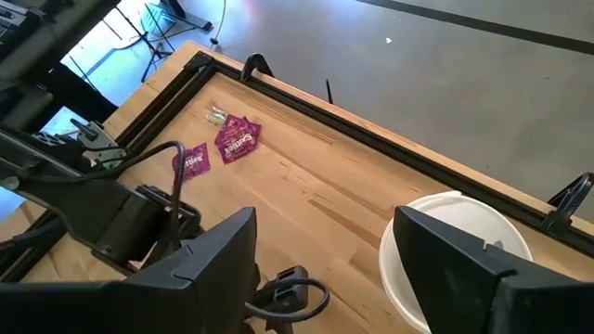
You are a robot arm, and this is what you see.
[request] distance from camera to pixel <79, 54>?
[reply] 260.8 cm
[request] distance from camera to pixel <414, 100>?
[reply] 157.1 cm
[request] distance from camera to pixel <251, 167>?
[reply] 57.4 cm
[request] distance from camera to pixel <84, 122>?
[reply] 87.5 cm
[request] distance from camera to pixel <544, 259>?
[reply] 38.0 cm
